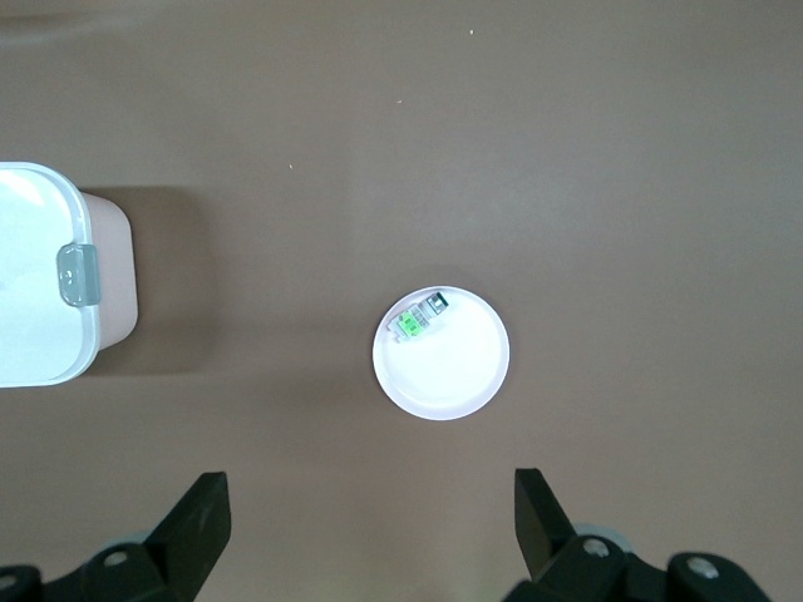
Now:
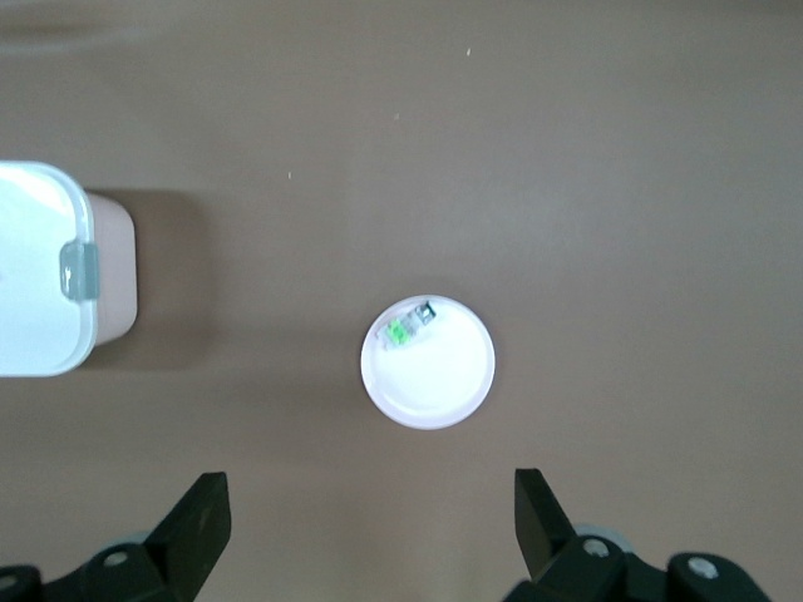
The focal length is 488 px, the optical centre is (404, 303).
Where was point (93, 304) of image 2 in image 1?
[95, 308]
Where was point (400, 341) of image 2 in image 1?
[413, 333]
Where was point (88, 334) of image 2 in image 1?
[91, 339]
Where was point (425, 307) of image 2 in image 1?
[437, 297]
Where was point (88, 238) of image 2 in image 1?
[86, 240]
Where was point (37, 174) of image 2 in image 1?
[28, 175]
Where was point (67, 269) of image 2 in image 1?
[65, 273]
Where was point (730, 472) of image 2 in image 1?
[746, 449]
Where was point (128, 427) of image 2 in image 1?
[134, 433]
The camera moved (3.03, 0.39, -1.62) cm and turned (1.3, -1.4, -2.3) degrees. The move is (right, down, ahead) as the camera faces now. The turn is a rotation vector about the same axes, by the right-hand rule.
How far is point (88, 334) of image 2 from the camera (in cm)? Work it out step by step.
Match in image 1: (91, 339)
Lens distortion: small
With the camera's turn undone = (91, 339) rotated by (-1.3, 1.4, 2.3) degrees = (106, 337)
Parallax in x = 106 - 88 = 18 px
Pixels from centre = 106 - 404 = -298 px
Depth = (focal length * move right - pixels from centre * move ahead) / parallax = (488 * 3.03 - (-298) * (-1.62)) / 18 = (1478.64 - 482.76) / 18 = 995.88 / 18 = 55.3 cm
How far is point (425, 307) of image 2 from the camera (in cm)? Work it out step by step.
Match in image 1: (437, 297)
Lens distortion: small
With the camera's turn undone = (437, 297) rotated by (-1.3, 1.4, 2.3) degrees = (449, 310)
Parallax in x = 449 - 425 = 24 px
Pixels from centre = 449 - 404 = 45 px
Depth = (focal length * move right - pixels from centre * move ahead) / parallax = (488 * 3.03 - 45 * (-1.62)) / 24 = (1478.64 - (-72.9)) / 24 = 1551.54 / 24 = 64.6 cm
